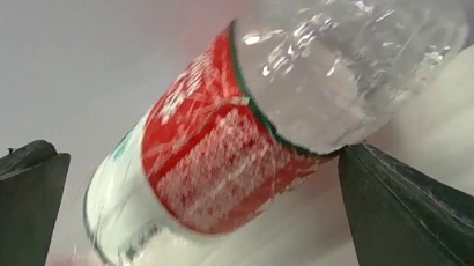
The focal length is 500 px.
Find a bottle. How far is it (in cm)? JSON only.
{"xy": [305, 75], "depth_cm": 12.9}
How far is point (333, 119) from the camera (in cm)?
12.9
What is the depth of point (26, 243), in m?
0.119
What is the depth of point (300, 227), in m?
0.178
